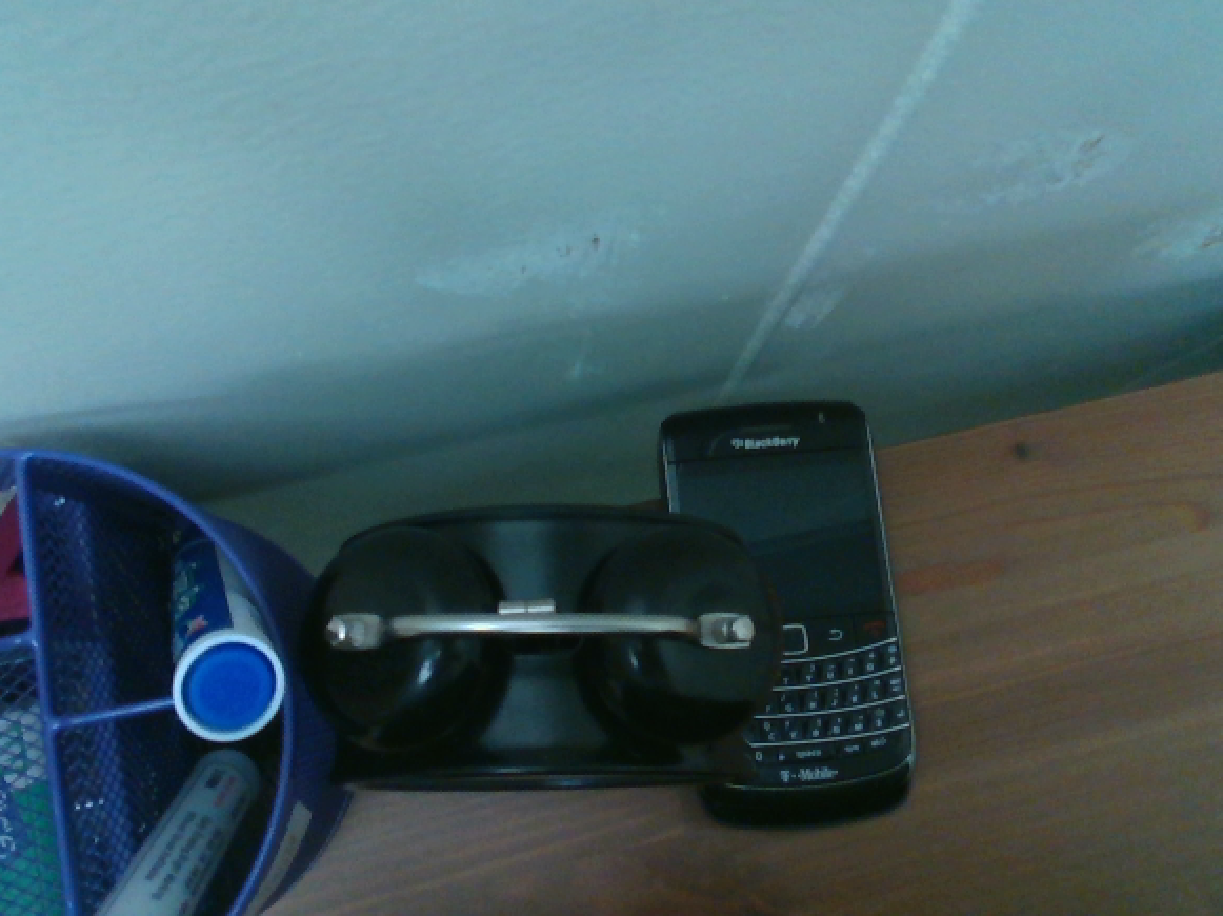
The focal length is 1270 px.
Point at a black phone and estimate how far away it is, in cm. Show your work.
Pixel: (782, 472)
Edge pixels: (762, 404), (816, 822)
Apparent size = √((816 - 762)² + (822 - 404)²) = 421 px
Physical size ≈ 11.1 cm
Distance from the camera = focal length × physical size / apparent size = 1270 × 11.1 / 421 = 33.5 cm
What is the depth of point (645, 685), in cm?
23.9
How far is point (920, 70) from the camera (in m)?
0.205
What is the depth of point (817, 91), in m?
0.202
